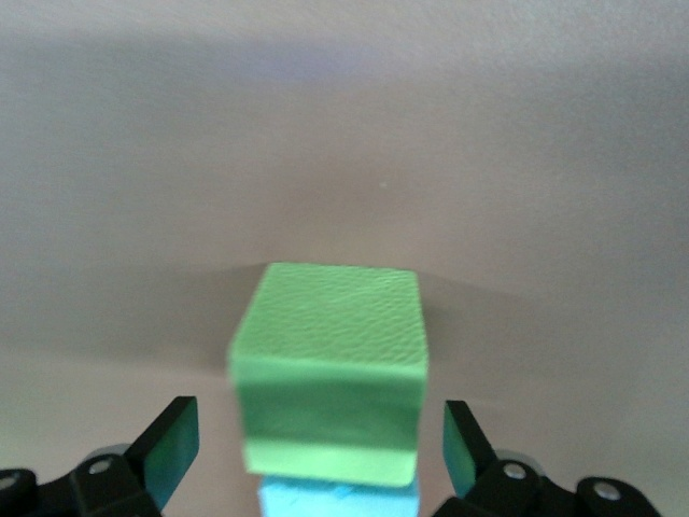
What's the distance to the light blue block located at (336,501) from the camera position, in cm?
15.3

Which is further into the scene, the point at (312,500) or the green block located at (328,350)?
point at (312,500)

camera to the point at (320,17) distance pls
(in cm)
13.2

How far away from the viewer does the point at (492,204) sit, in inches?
6.2

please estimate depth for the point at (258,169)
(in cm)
15.7

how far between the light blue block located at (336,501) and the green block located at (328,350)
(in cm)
6.9

